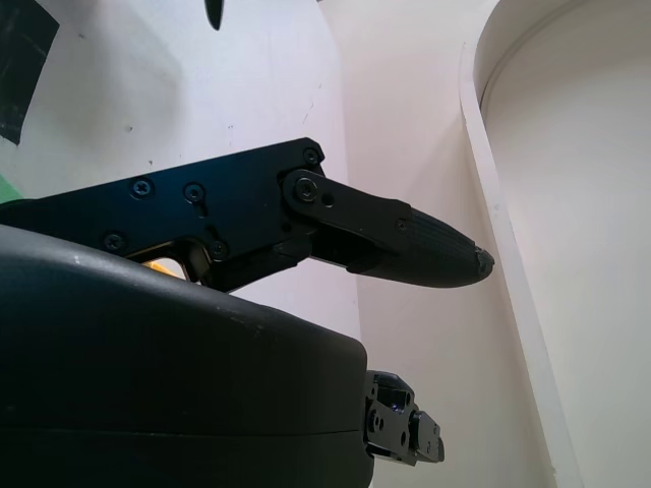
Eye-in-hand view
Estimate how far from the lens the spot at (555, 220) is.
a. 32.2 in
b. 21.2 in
b. 21.2 in
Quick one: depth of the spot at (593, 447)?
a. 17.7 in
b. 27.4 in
a. 17.7 in
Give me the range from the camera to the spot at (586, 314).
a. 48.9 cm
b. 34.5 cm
a. 48.9 cm
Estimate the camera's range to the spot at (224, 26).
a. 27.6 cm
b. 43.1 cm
b. 43.1 cm
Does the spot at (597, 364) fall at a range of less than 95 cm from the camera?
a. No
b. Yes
b. Yes
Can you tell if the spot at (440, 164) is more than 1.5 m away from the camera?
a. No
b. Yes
a. No
